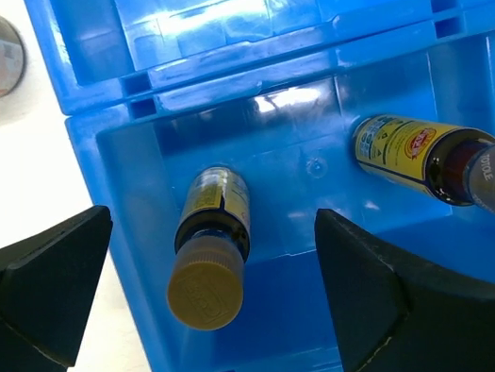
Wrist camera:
<question>how much further forward from the jaw tips to the slim yellow-labelled bottle at (453, 163)
Reply in plain English.</question>
<answer>I'd say 2.3 cm.</answer>
<question>Exercise: find the lateral displacement from the fingertips to the slim yellow-labelled bottle at (453, 163). Reply in plain English.</question>
<answer>Roughly 10.5 cm right.</answer>
